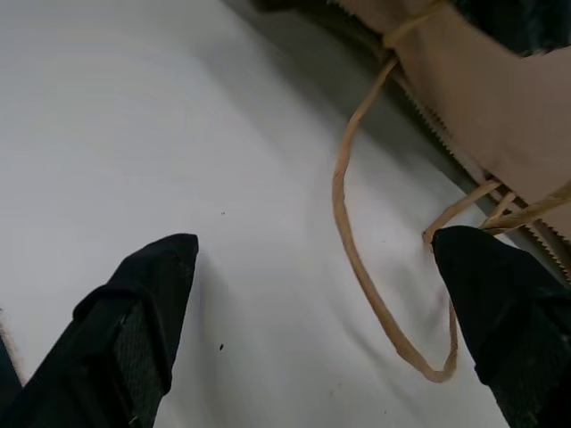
What's the camera's distance to the surface at x=235, y=127? Use cm.
Answer:
I'd estimate 14.8 centimetres.
Report the depth value at the surface at x=308, y=233. Use cm.
Answer:
13.3 centimetres from the camera.
Of the surface at x=290, y=86 and the surface at x=254, y=283, which one is farther from the camera?
Answer:
The surface at x=290, y=86 is the more distant one.
Estimate the distance that separates the surface at x=308, y=233 and the surface at x=235, y=127. Use cm.
Answer:
5.5 centimetres or so.
Q: distance between the surface at x=290, y=86 and the surface at x=346, y=355? Use cm.
Answer:
Estimated: 11.8 centimetres.
In terms of distance to the camera, which is greater: the surface at x=319, y=134 or the surface at x=367, y=391?
Answer:
The surface at x=319, y=134, it's more distant.
